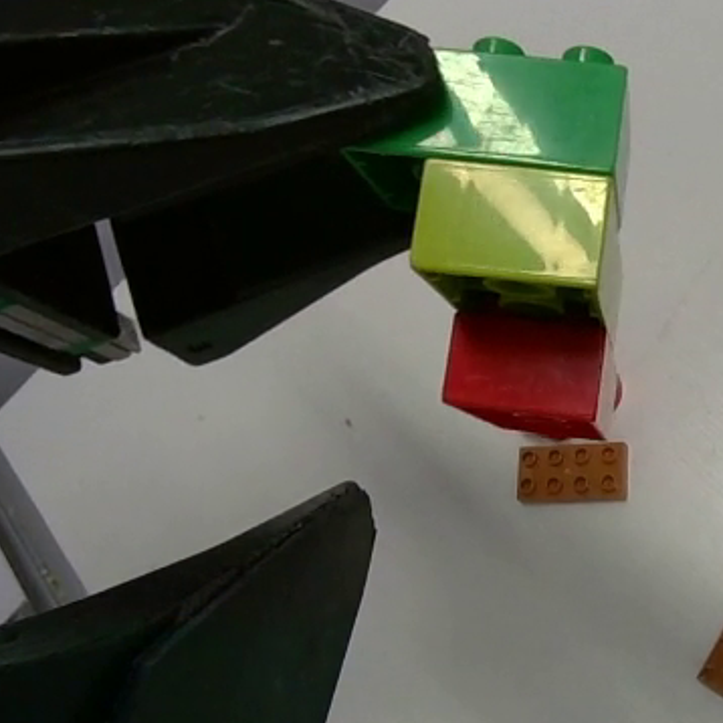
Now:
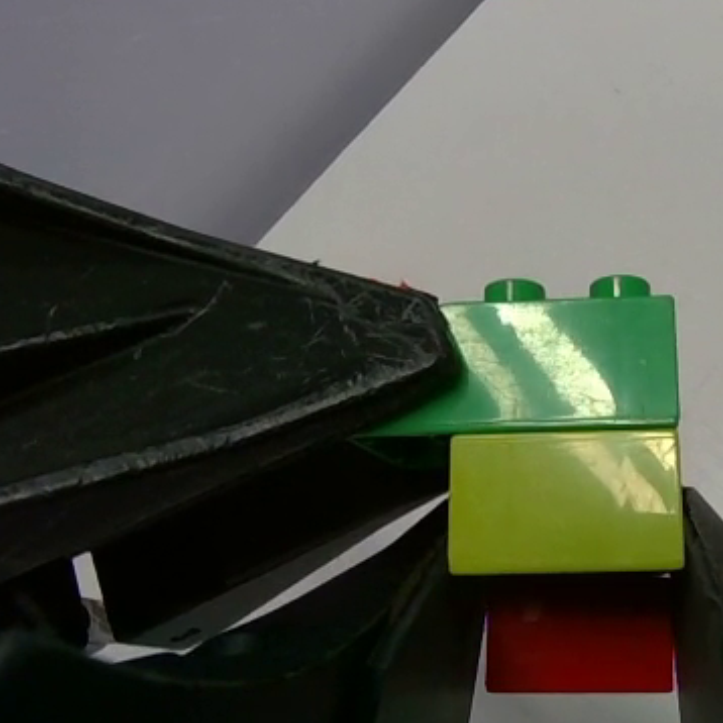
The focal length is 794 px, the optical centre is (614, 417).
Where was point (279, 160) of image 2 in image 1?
hidden
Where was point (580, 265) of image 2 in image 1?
hidden
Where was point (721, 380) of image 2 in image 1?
[721, 268]
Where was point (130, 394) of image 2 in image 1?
moved
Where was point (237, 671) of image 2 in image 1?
on the gripper
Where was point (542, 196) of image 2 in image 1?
hidden
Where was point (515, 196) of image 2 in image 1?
hidden
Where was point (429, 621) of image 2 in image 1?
on the gripper
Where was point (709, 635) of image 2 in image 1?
on the gripper
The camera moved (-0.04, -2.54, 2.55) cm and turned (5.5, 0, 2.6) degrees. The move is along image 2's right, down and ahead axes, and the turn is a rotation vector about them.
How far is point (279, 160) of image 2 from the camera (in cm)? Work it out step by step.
In image 1: hidden, so can't triangulate
Depth by eye: about 63.4 cm
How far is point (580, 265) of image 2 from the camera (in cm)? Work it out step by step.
In image 1: hidden, so can't triangulate
Depth by eye: about 51.3 cm
